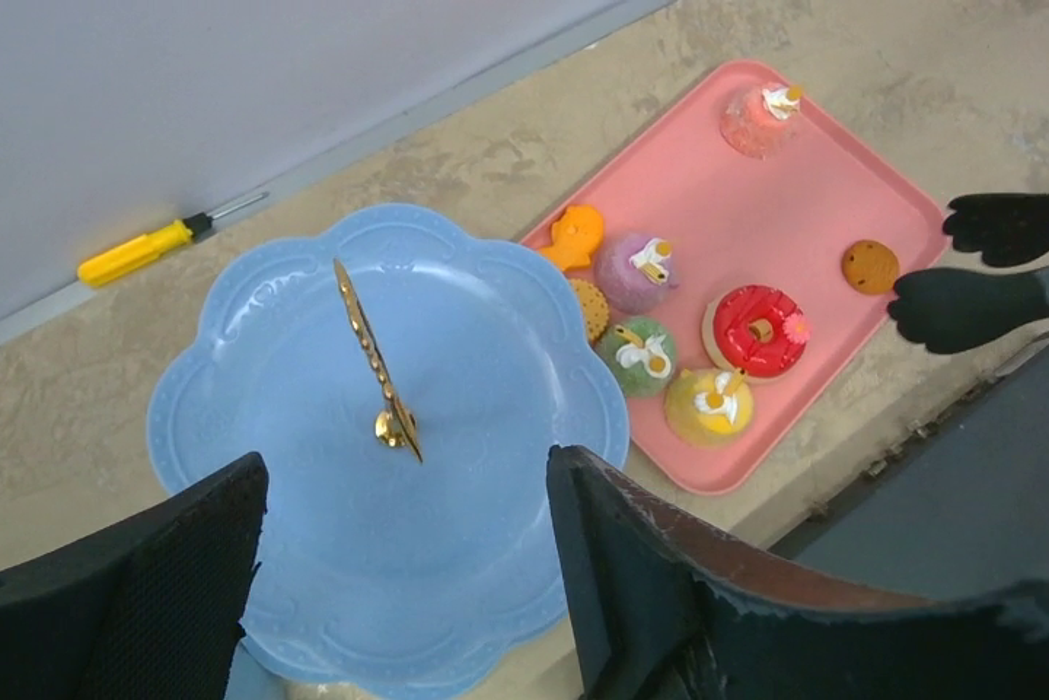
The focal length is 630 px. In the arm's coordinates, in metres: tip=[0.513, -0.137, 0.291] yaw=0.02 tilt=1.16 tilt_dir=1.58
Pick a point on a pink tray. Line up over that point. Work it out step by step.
Pink tray: pixel (764, 219)
Going straight down, the gripper lands at: (419, 494)
Gap right in the image ≈ 0.257 m
Gap up in the image ≈ 0.227 m
Image right, in the arm's axes = (cos(yaw), sin(yaw)) = (cos(0.02), sin(0.02)) = (1.000, 0.020)
Image up, in the arm's axes = (-sin(yaw), cos(yaw)) = (-0.020, 1.000)
Move = gap right * image right + gap up * image up = 0.257 * (1.000, 0.020) + 0.227 * (-0.020, 1.000) = (0.252, 0.232) m
Goal = tip + move = (0.513, -0.137) + (0.252, 0.232) = (0.765, 0.095) m
Length of the move = sqrt(0.252^2 + 0.232^2) = 0.343 m
Already lined up (within 0.02 m)? 0.343 >= 0.02, so no
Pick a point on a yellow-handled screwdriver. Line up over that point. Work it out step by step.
Yellow-handled screwdriver: pixel (128, 255)
Going straight down, the gripper lands at: (419, 494)
Gap right in the image ≈ -0.216 m
Gap up in the image ≈ 0.191 m
Image right, in the arm's axes = (cos(yaw), sin(yaw)) = (cos(0.02), sin(0.02)) = (1.000, 0.020)
Image up, in the arm's axes = (-sin(yaw), cos(yaw)) = (-0.020, 1.000)
Move = gap right * image right + gap up * image up = -0.216 * (1.000, 0.020) + 0.191 * (-0.020, 1.000) = (-0.220, 0.187) m
Goal = tip + move = (0.513, -0.137) + (-0.220, 0.187) = (0.293, 0.050) m
Length of the move = sqrt((-0.220)^2 + 0.187^2) = 0.289 m
Already lined up (within 0.02 m)? 0.289 >= 0.02, so no
